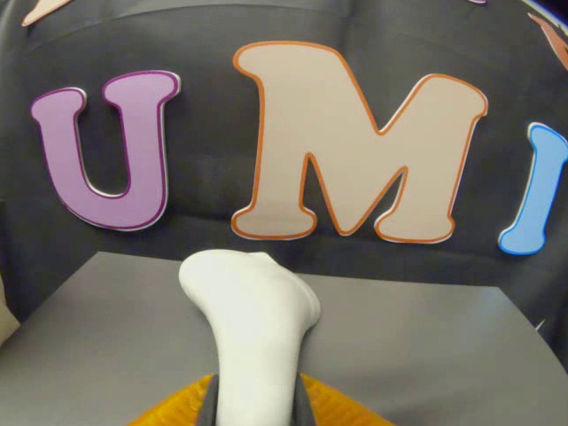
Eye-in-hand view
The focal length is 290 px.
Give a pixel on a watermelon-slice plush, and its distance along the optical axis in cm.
Not in the image.
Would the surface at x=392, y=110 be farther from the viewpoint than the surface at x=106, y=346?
Yes.
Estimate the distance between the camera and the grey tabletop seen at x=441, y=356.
19.2 cm.
